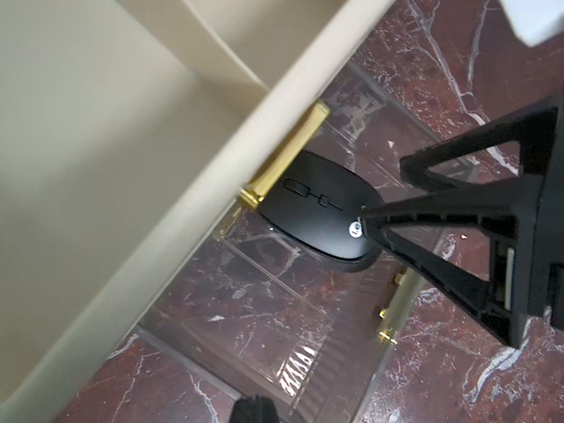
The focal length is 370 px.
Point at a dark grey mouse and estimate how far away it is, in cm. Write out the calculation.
Position in the image: (314, 203)
Endpoints: (307, 246), (356, 174)
Apparent size = √((356 - 307)² + (246 - 174)²) = 87 px
Physical size ≈ 5.6 cm
Distance from the camera = focal length × physical size / apparent size = 370 × 5.6 / 87 = 23.8 cm
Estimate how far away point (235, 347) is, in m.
0.328
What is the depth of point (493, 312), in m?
0.155
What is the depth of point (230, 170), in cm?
10.0
